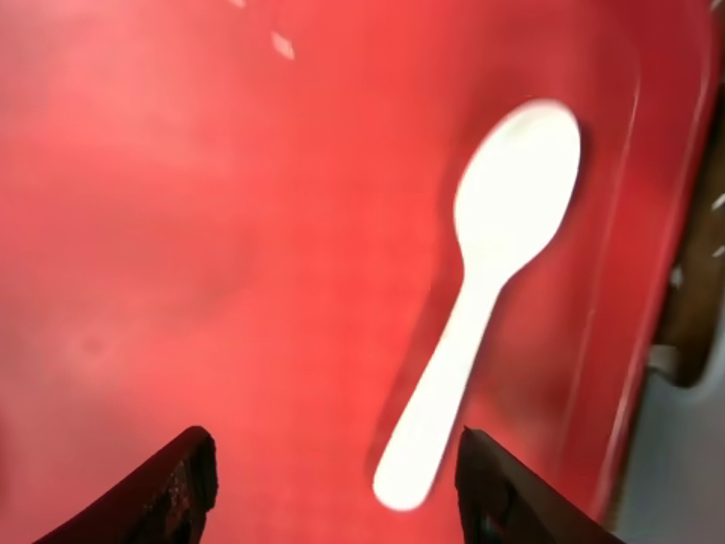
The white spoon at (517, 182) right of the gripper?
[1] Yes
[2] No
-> 1
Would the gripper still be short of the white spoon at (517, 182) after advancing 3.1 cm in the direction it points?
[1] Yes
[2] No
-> 1
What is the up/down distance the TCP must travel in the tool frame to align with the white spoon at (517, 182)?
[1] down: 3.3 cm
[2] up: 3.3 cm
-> 2
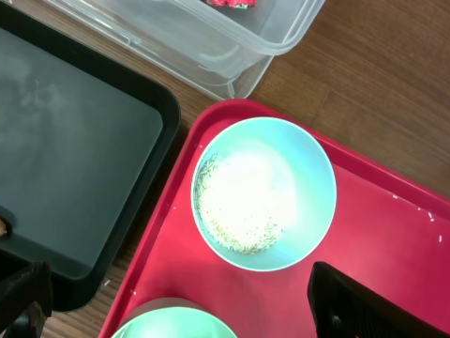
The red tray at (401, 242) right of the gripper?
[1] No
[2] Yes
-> 2
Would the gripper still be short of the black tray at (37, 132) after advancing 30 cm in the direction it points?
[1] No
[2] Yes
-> 1
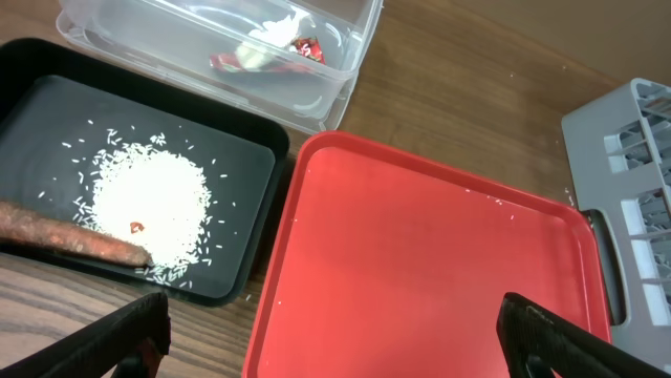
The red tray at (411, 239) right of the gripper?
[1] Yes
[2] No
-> 1
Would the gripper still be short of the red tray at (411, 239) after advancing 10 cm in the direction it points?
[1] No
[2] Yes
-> 2
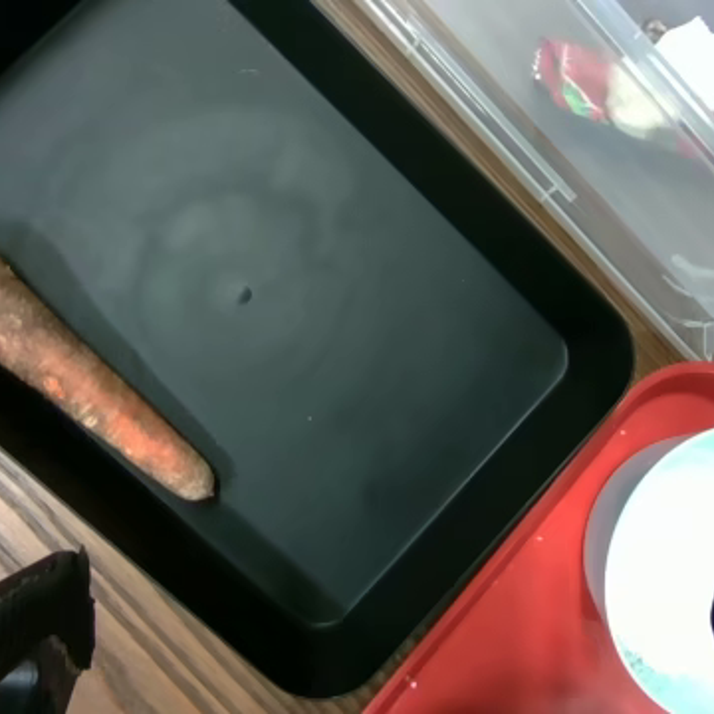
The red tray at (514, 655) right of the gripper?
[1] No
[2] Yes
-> 2
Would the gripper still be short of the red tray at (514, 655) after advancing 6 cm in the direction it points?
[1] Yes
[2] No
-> 1
